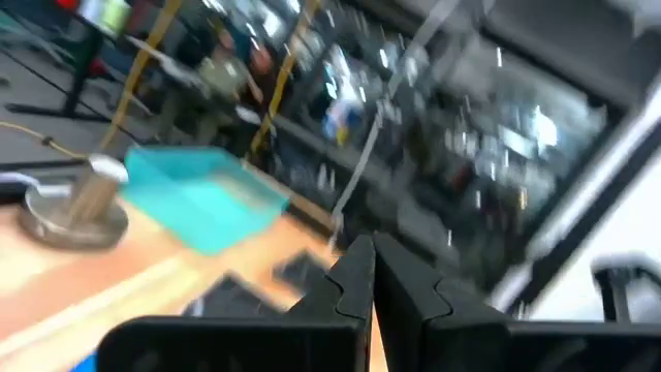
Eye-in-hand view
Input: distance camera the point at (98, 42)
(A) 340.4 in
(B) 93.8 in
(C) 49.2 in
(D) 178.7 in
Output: (B) 93.8 in
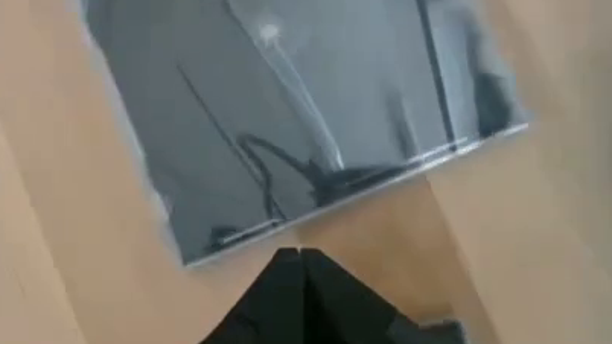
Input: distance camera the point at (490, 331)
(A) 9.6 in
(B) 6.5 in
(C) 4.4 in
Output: (B) 6.5 in
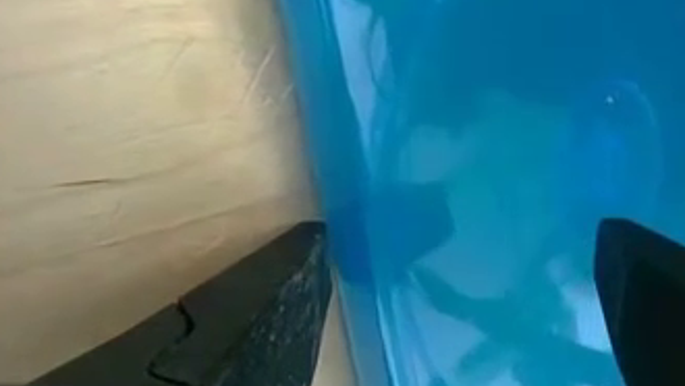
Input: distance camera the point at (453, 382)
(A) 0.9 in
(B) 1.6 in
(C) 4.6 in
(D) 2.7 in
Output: (C) 4.6 in
